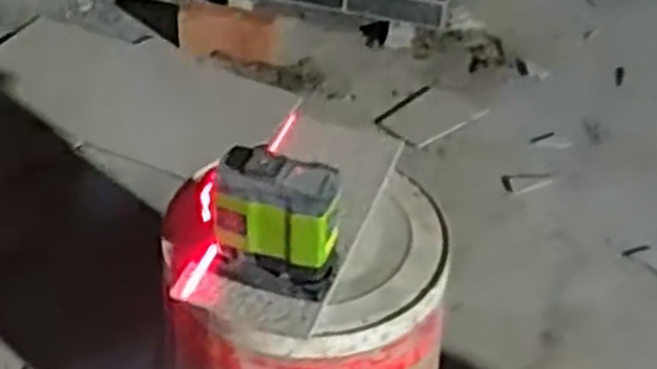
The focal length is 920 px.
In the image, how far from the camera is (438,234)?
90.7 centimetres

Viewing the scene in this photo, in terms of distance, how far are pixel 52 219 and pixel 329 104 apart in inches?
25.33

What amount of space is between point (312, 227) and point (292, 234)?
24 mm

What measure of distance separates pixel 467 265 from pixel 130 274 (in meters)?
0.52

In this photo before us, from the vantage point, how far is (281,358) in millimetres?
824

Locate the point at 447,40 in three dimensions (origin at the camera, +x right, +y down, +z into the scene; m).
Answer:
(0.246, -0.301, 1.947)

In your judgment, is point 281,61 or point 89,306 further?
point 281,61

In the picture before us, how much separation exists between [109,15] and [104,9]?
1.9cm

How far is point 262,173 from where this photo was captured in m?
0.79

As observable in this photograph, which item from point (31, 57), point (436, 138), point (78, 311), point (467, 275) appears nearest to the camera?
point (78, 311)

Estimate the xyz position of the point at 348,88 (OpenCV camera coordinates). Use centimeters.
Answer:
(3.6, -17.9, 172.9)

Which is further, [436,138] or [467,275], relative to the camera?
[436,138]

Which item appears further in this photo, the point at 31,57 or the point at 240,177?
the point at 31,57

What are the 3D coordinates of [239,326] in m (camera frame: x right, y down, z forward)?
(-0.080, 0.126, 0.829)

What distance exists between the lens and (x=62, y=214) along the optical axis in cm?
129.6

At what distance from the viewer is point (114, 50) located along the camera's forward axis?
172.6 cm

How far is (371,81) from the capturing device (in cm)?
170.3

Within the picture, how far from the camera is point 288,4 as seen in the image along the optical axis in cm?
194.9

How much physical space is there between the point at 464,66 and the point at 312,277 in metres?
1.17

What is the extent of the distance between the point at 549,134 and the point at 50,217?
2.840 feet

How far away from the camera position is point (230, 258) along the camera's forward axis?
0.82 metres

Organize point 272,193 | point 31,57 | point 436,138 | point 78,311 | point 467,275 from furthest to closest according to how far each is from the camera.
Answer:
point 31,57
point 436,138
point 467,275
point 78,311
point 272,193

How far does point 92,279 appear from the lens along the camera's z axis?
1242mm
